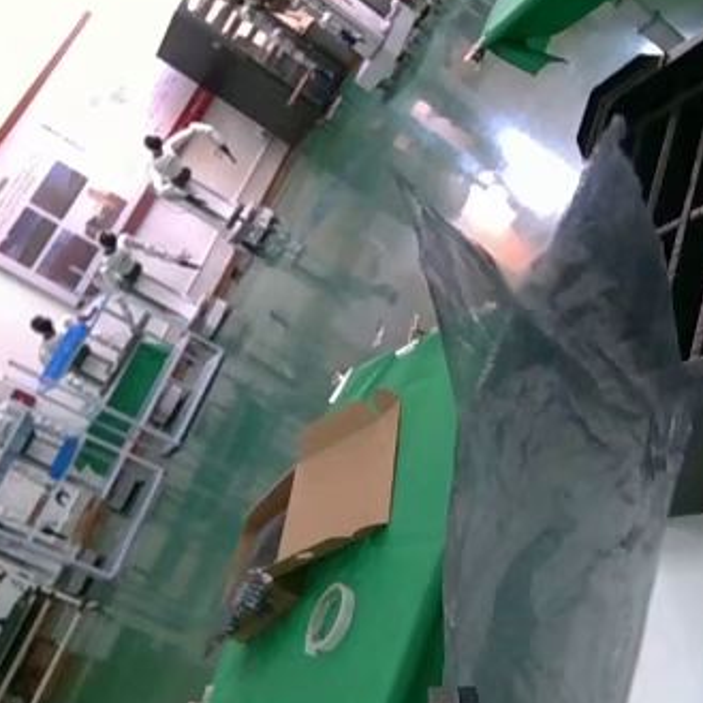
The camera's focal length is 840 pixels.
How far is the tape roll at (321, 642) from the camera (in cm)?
106.4
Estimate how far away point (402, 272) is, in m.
4.328
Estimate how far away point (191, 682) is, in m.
4.034
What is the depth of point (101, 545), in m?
6.527
